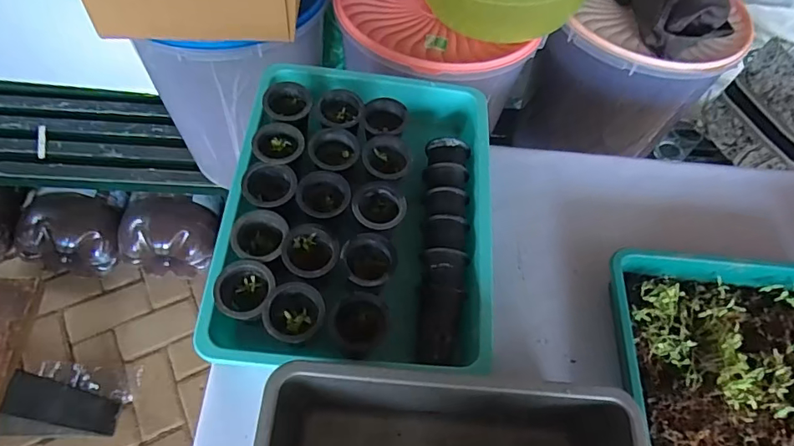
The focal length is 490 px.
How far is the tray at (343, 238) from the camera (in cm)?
52.4
